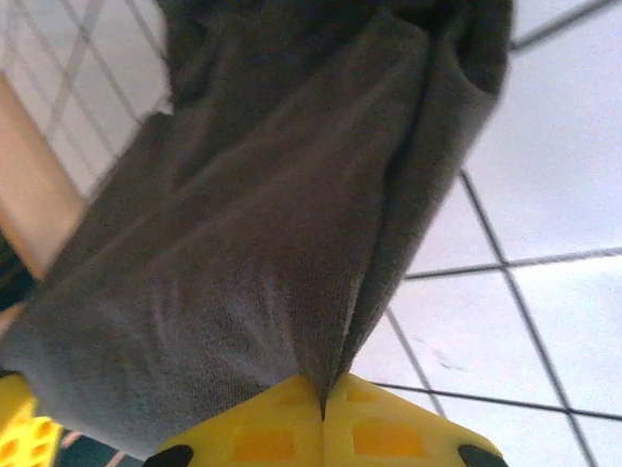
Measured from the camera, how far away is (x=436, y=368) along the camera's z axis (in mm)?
306

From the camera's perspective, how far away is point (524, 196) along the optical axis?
20.4 centimetres

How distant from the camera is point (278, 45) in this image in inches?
9.16

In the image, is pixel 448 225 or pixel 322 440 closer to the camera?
pixel 322 440

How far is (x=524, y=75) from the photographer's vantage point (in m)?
0.178

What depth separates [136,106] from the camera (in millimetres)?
410

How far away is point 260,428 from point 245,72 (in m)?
0.217

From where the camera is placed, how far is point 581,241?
0.196 m

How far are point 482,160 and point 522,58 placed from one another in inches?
1.94

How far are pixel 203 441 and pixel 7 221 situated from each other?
0.733 metres

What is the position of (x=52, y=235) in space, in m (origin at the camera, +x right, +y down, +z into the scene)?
(-0.409, 0.003, 0.673)

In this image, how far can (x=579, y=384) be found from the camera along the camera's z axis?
9.15 inches

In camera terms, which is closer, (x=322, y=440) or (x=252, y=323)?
(x=322, y=440)

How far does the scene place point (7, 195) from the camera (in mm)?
648

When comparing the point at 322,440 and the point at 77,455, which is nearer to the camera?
the point at 322,440

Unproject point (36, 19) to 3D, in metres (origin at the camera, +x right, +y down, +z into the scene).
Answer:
(-0.296, -0.230, 0.462)

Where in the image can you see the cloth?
[260,215]

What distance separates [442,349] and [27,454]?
0.805 ft
